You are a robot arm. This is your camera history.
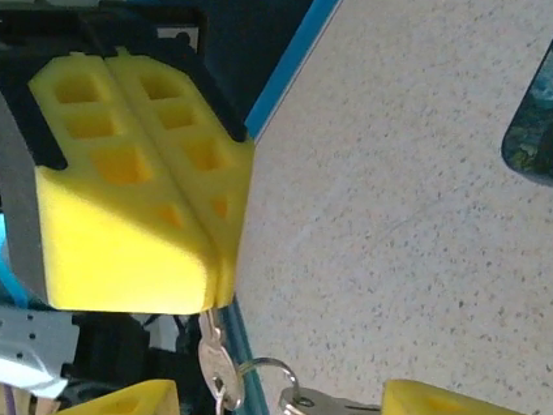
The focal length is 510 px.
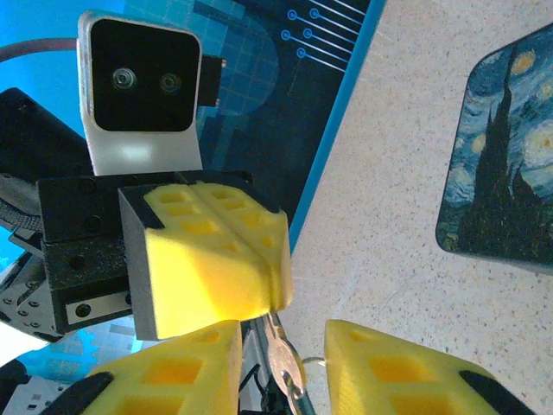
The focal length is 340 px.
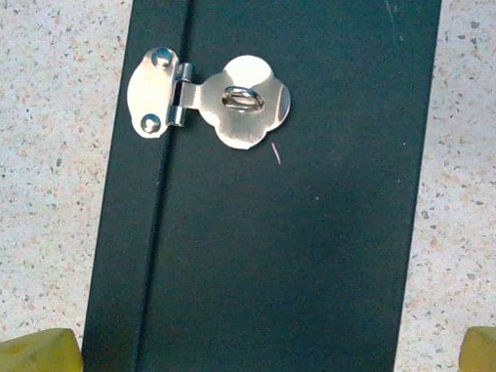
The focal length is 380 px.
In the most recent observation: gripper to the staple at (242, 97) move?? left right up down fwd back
6 mm to the left, then 55 mm up, then 26 mm forward
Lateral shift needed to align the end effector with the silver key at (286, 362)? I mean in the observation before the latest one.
1 mm to the right
